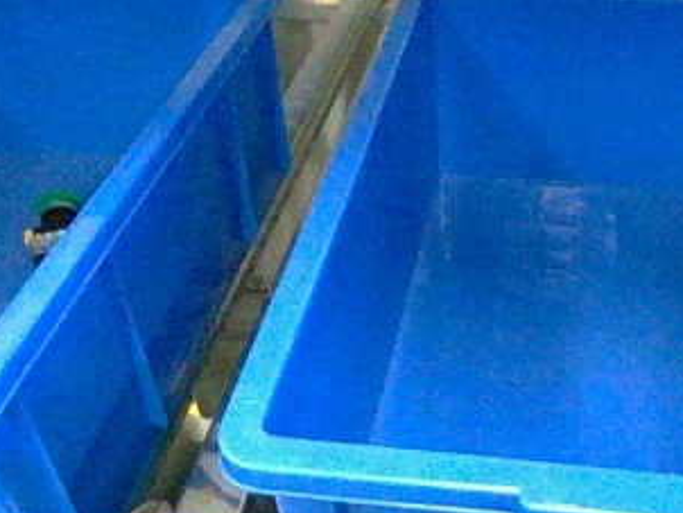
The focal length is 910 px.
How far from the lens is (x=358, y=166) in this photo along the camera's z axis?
0.516 m

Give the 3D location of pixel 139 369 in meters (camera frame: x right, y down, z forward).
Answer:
(-0.110, 0.063, 0.512)

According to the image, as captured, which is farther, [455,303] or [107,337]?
[455,303]

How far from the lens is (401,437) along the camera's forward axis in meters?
0.567

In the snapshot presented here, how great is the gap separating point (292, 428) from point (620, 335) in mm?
316

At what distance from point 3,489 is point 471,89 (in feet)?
1.635

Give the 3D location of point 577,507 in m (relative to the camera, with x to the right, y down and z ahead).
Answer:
(0.081, 0.086, 0.298)

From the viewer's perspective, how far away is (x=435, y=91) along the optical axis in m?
0.760

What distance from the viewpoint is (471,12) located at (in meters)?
0.720

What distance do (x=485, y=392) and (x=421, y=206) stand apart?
190 millimetres

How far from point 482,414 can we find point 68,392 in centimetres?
25.8

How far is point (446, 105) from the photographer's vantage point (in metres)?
0.770

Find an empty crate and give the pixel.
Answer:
[412, 457]

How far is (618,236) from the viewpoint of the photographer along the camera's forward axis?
720 mm

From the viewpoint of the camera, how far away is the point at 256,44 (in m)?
0.687

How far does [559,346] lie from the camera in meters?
0.616
